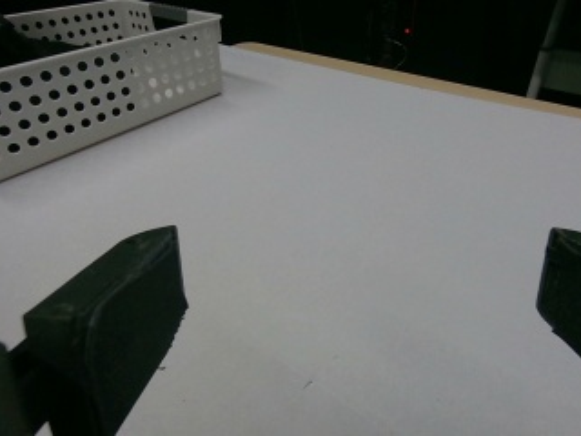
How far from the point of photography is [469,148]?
34.9 centimetres

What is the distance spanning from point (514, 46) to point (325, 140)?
1441 millimetres

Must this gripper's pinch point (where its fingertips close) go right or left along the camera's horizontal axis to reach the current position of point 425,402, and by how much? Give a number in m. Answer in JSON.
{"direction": "right", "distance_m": 0.042}

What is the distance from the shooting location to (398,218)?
0.276 metres

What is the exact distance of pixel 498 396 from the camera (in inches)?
6.73

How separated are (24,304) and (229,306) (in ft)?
0.393

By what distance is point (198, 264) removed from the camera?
0.840 feet

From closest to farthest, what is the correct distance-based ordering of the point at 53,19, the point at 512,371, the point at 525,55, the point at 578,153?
1. the point at 512,371
2. the point at 578,153
3. the point at 53,19
4. the point at 525,55

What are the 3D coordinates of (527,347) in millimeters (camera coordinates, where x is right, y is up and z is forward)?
(119, -66, 189)

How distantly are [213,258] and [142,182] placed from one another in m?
0.121

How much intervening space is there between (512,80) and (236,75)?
1379 mm

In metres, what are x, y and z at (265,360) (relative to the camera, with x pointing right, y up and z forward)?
(-0.012, -0.071, 0.198)

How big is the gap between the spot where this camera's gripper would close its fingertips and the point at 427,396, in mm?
108

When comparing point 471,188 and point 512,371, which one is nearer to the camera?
point 512,371

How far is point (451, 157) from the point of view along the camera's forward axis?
0.338m

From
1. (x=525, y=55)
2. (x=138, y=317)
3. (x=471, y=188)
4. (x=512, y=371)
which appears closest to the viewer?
(x=138, y=317)

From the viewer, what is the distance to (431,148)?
35.3 centimetres

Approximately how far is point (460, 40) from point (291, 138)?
1.505 m

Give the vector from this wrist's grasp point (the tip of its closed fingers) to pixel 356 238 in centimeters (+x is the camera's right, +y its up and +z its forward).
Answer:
(2.6, -0.8, 15.2)

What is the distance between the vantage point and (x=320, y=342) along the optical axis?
0.665ft

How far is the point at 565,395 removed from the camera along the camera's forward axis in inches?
6.62

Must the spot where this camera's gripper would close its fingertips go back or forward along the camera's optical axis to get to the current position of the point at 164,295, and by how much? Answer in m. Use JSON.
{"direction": "back", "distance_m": 0.032}

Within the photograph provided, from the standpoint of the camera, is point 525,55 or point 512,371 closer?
point 512,371

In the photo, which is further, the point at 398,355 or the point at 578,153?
the point at 578,153

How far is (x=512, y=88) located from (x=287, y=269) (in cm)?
162.7

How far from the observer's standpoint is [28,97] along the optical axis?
1.100 feet

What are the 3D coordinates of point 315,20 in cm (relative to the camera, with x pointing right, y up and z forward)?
(11.7, 91.6, 182.4)
